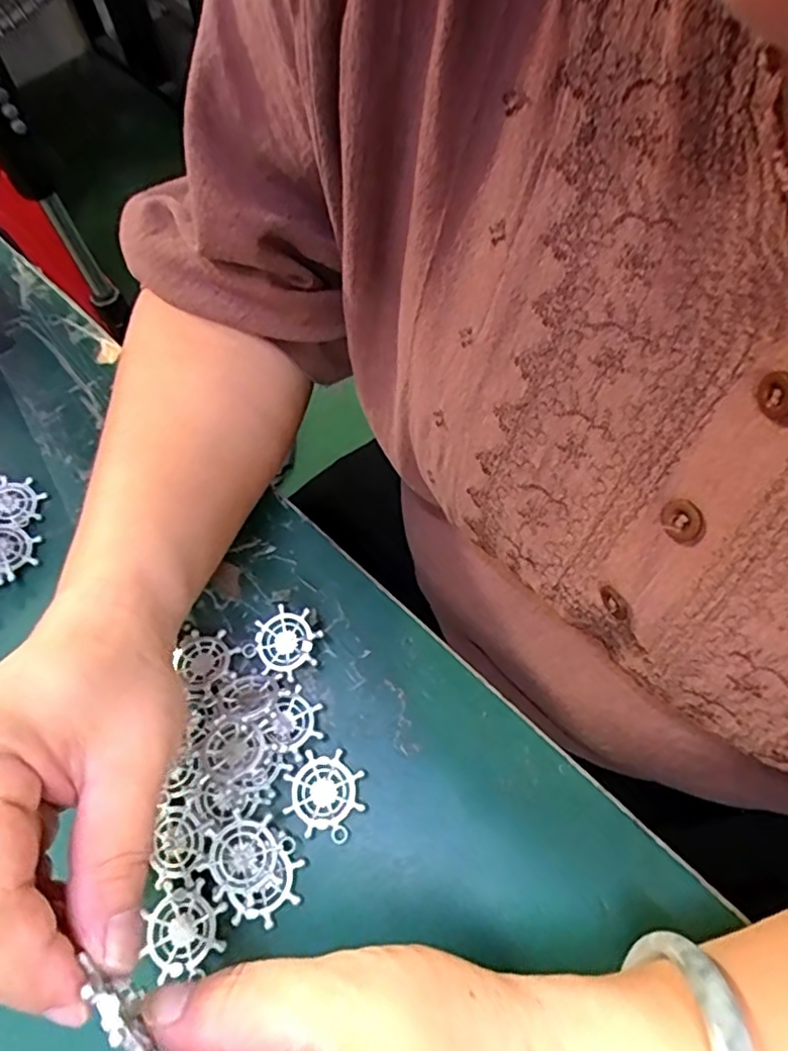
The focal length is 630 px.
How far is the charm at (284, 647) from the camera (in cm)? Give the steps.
Endpoints: (281, 603), (281, 675)
True size ≈ 3.2 cm
Apparent size = 675 - 603 = 72 px
Depth = focal length · true size / apparent size = 630 · 3.2 / 72 = 28.0 cm
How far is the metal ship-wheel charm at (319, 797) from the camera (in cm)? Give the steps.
Endpoints: (338, 749), (338, 844)
True size ≈ 3.8 cm
Apparent size = 844 - 749 = 95 px
Depth = focal length · true size / apparent size = 630 · 3.8 / 95 = 25.2 cm
